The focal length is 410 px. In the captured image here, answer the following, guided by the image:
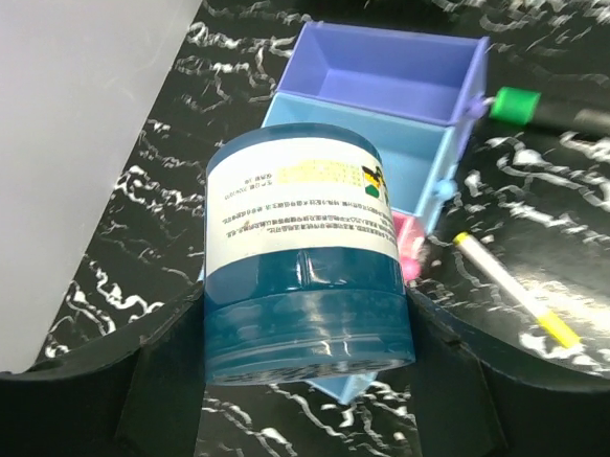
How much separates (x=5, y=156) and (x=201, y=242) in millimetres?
212

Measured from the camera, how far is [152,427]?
0.08 m

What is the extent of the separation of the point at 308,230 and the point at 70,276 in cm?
52.7

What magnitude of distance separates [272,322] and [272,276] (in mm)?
12

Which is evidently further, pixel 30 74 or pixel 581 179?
pixel 30 74

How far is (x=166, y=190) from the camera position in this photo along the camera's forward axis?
50.7 centimetres

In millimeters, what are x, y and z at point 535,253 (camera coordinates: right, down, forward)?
(195, 21, 337)

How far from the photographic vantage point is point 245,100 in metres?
0.49

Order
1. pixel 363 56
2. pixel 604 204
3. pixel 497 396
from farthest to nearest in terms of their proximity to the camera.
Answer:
pixel 363 56 → pixel 604 204 → pixel 497 396

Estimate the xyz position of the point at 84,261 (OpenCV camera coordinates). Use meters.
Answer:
(-0.288, 0.044, 0.536)

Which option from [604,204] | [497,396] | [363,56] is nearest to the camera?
[497,396]

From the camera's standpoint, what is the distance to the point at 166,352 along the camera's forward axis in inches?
3.59

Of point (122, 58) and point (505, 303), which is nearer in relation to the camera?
point (505, 303)

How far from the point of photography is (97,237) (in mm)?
536

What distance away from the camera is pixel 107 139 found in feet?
1.68

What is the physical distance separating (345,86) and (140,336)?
39.4cm

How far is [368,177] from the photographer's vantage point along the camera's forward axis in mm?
127

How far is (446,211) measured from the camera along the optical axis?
1.222 ft

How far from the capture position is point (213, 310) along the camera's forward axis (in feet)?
0.37

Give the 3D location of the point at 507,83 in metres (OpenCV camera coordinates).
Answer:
(0.189, -0.135, 0.376)

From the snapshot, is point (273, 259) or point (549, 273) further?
point (549, 273)

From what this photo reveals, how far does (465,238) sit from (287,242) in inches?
11.28

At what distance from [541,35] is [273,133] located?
371mm
